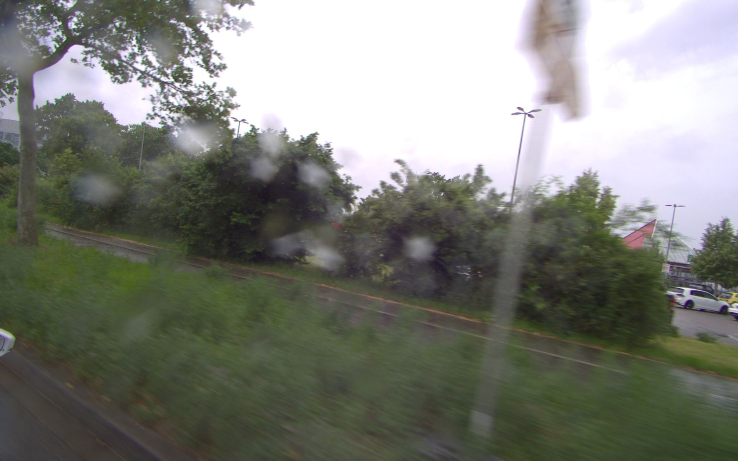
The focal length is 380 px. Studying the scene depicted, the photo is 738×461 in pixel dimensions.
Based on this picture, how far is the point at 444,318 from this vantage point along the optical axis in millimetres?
8978

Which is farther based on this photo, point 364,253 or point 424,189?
point 364,253

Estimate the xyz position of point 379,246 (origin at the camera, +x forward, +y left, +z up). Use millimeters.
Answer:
(11938, -283, -182)

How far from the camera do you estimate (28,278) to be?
16.0ft

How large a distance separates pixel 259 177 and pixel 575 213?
9567 millimetres

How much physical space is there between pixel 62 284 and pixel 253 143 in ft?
27.8

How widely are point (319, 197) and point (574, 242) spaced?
327 inches

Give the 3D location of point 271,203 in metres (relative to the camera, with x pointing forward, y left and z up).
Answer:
(14.34, 3.73, 1.35)

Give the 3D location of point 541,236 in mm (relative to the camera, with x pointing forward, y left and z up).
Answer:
(9052, -4067, 99)

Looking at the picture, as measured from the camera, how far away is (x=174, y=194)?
16.8 metres

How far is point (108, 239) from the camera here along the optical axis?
1676cm

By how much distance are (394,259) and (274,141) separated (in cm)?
659

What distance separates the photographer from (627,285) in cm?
803

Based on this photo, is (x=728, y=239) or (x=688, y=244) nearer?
(x=688, y=244)

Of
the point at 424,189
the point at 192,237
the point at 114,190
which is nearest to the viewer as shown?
the point at 424,189

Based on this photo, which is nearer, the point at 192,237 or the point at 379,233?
the point at 379,233

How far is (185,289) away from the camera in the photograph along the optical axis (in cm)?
670

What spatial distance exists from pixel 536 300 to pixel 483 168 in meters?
4.08

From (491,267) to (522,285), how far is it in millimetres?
8456

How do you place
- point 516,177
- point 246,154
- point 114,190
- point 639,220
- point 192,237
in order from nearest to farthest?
point 639,220 < point 246,154 < point 192,237 < point 114,190 < point 516,177

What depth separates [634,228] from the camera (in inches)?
323

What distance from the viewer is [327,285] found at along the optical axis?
11.5 m

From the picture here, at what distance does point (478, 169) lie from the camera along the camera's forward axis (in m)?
11.1
